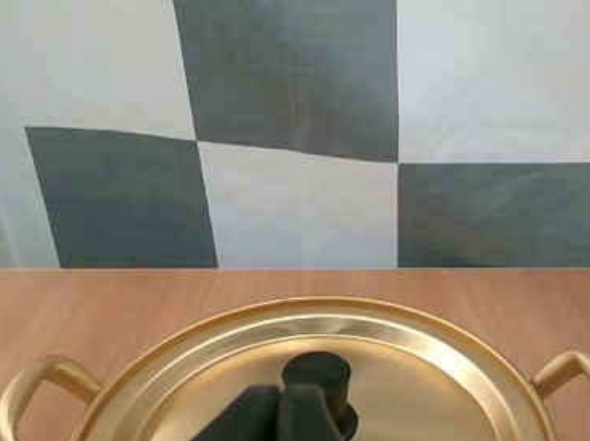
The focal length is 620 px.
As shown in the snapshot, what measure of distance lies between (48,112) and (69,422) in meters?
0.28

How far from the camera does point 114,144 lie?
51.8 centimetres

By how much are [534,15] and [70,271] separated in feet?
1.27

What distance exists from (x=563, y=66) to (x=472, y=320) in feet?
0.62

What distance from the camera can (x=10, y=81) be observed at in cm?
52.2

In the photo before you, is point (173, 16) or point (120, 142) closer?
point (173, 16)

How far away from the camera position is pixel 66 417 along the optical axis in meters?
0.34

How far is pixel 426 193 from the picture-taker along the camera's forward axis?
450 millimetres

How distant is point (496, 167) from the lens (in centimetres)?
44.0

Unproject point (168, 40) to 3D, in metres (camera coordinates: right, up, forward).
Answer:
(-0.090, 0.129, 0.461)

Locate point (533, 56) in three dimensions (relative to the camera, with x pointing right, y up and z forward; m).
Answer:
(0.165, 0.114, 0.421)

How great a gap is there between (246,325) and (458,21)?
0.27 metres

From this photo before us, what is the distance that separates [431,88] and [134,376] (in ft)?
0.94

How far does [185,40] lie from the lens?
18.00 inches

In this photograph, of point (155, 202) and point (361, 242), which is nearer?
point (361, 242)

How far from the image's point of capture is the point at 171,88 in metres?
0.48

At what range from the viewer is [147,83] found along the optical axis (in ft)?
1.58

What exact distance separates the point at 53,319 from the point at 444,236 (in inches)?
11.05

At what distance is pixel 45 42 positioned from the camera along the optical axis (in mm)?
494

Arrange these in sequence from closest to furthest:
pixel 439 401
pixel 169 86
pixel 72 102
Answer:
pixel 439 401 → pixel 169 86 → pixel 72 102

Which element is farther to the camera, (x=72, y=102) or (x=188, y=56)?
(x=72, y=102)

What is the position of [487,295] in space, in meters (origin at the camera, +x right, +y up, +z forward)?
(0.133, -0.052, 0.419)

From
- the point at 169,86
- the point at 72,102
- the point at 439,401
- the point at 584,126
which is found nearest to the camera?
the point at 439,401
